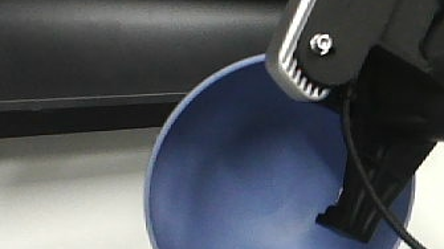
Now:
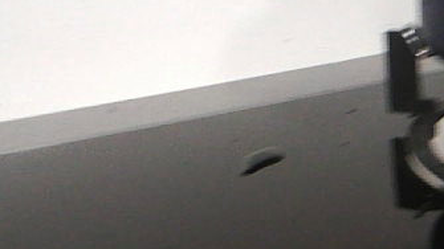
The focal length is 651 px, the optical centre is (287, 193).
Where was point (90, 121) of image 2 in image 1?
out of view
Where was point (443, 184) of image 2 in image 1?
out of view
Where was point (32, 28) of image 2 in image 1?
out of view
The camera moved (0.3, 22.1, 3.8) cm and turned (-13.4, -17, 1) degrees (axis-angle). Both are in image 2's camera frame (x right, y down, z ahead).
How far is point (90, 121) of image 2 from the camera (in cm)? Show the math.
In image 1: out of view, so can't triangulate
Depth by eye ≈ 51.0 cm
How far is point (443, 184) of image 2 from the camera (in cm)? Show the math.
In image 1: out of view, so can't triangulate
Depth by eye ≈ 32.4 cm
